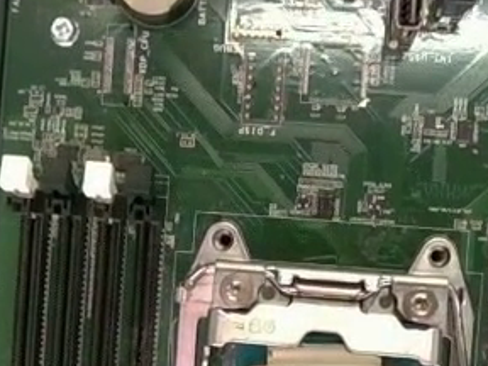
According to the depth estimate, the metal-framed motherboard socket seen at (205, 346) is 17.1 centimetres from the camera.
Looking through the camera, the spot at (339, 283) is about 16.7 centimetres away.
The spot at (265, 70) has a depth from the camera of 17.9 centimetres.
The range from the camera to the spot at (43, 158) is 18.1 centimetres.
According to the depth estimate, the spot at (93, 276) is 17.4 centimetres from the camera.
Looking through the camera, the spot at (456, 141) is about 17.4 centimetres away.
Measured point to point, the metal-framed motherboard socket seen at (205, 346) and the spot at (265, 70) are 7.3 centimetres apart.
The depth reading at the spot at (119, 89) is 18.2 centimetres.
